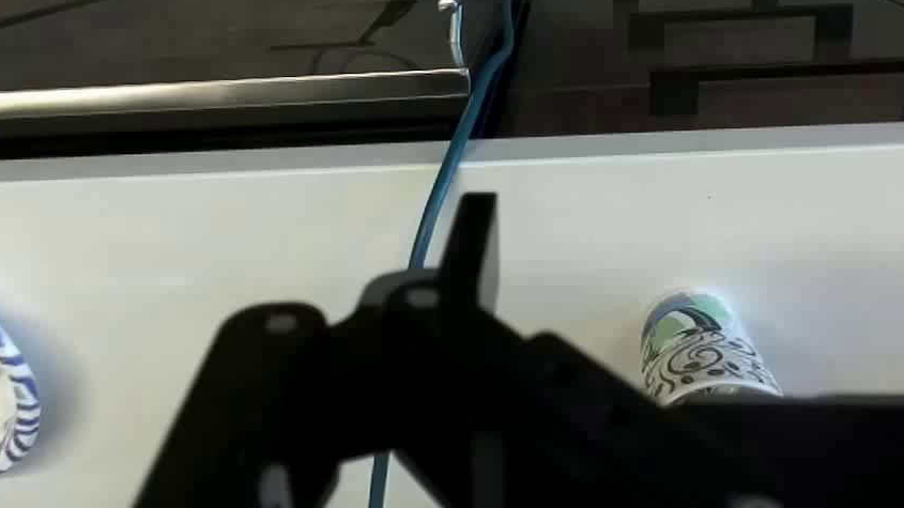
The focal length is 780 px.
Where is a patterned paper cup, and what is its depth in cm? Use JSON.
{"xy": [703, 354], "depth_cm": 40.2}
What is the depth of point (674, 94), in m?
0.57
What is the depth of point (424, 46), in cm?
58.3
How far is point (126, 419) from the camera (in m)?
0.52
